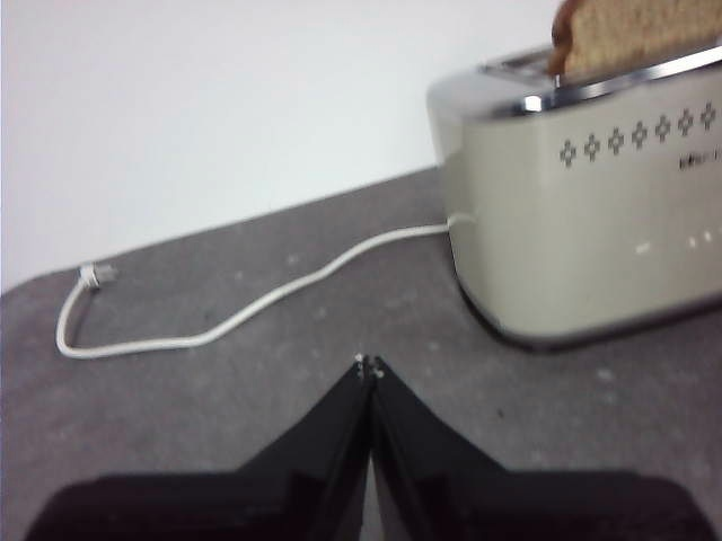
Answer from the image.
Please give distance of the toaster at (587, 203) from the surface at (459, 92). 9.7 cm
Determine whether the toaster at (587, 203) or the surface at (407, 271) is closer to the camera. The toaster at (587, 203)
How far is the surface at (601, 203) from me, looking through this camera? 28.5 cm
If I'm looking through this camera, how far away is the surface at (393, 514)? 9.5 cm
